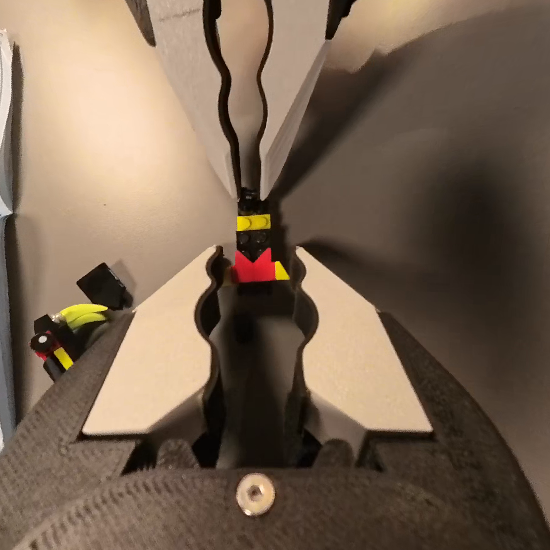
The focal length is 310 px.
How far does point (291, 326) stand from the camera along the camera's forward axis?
145mm

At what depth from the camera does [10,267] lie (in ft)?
0.50

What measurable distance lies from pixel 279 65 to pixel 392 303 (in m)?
0.11

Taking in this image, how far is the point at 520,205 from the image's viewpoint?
165mm

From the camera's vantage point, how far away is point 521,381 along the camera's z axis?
139mm

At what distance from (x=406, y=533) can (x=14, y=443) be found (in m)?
0.07

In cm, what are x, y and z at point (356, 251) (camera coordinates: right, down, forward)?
(4.0, -1.1, 15.7)

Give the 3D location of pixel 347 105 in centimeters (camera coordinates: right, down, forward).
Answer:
(4.1, -9.8, 18.5)

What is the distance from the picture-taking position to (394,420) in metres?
0.07

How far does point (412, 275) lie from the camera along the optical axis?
154 mm

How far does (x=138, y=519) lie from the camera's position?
45 millimetres

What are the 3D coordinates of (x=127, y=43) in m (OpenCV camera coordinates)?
(-0.095, -0.148, 0.199)

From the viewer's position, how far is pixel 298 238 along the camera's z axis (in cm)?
15.9

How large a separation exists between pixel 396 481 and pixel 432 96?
205 mm

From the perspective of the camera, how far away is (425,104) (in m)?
0.18
